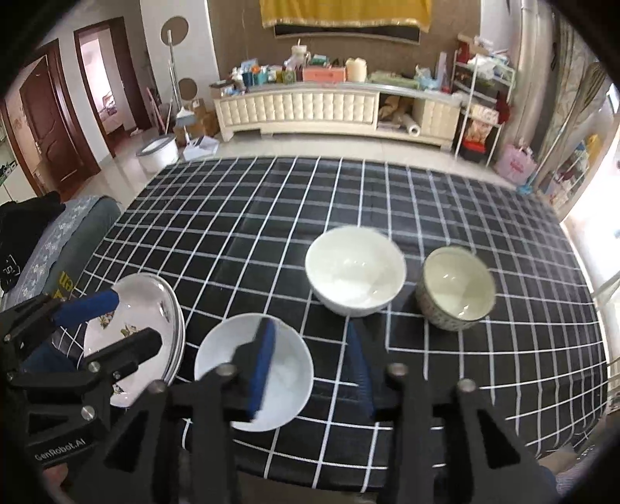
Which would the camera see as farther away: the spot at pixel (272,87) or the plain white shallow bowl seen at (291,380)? The spot at pixel (272,87).
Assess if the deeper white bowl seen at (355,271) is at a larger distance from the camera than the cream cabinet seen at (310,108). No.
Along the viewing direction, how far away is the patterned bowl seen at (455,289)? 10.6 in.
